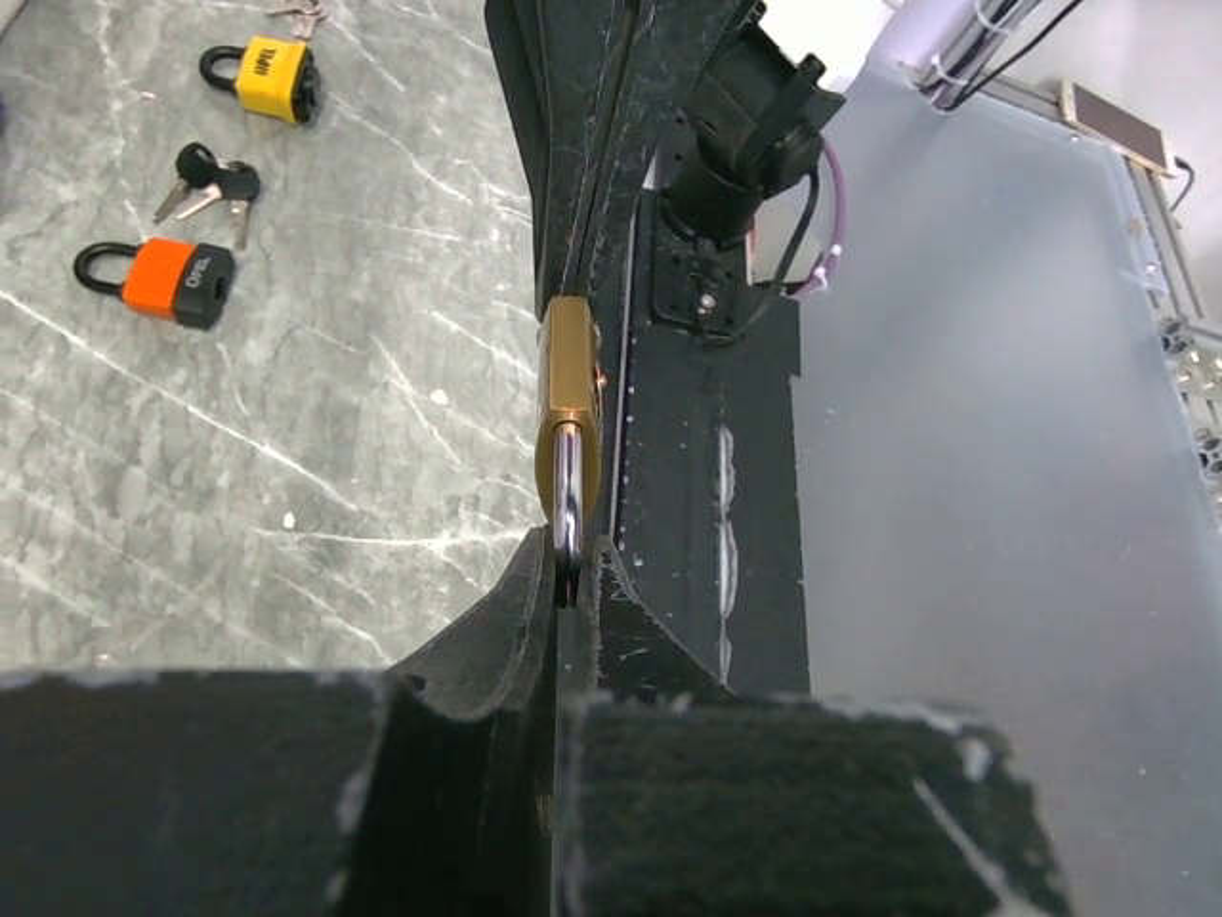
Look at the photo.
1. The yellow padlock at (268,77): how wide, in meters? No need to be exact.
0.05 m
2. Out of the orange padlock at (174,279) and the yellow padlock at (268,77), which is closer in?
The orange padlock
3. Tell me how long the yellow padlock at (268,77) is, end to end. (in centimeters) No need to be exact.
7 cm
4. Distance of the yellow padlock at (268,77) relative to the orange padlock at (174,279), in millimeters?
157 mm
